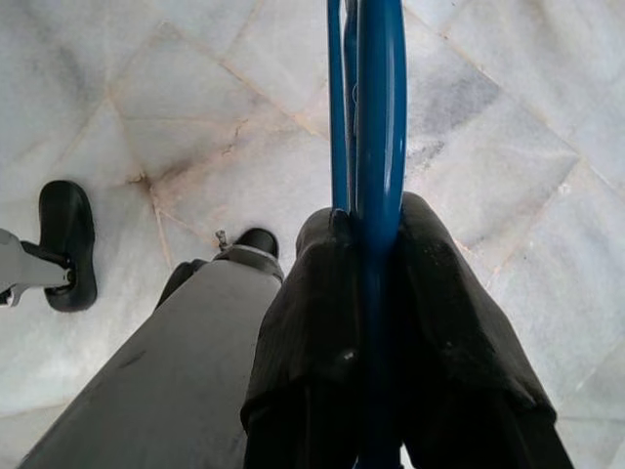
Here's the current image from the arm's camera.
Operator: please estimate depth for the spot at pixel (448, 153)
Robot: 65.8 cm.
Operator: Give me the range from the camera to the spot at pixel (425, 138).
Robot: 65.2 cm.
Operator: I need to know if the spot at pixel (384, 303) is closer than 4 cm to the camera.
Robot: No.
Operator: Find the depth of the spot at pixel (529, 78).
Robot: 66.7 cm.
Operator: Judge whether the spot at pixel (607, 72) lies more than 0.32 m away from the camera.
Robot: Yes.
